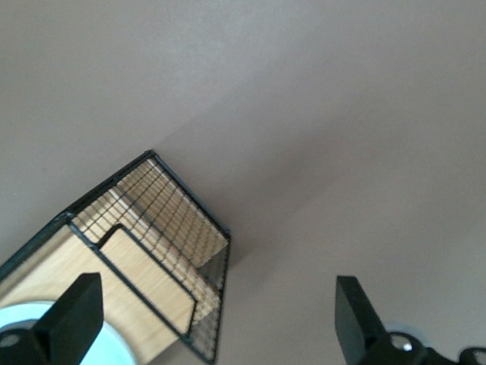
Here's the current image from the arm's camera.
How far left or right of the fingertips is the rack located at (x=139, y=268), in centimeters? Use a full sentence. The side offset from the fingertips to the rack located at (x=139, y=268) works out to 9.1 centimeters to the left.
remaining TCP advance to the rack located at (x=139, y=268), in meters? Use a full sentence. Counting only the direction the gripper points, the rack located at (x=139, y=268) is ahead of the jaw tips by 0.202 meters.
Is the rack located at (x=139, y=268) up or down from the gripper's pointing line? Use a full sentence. In the tool frame, the vertical direction toward the rack located at (x=139, y=268) is down.
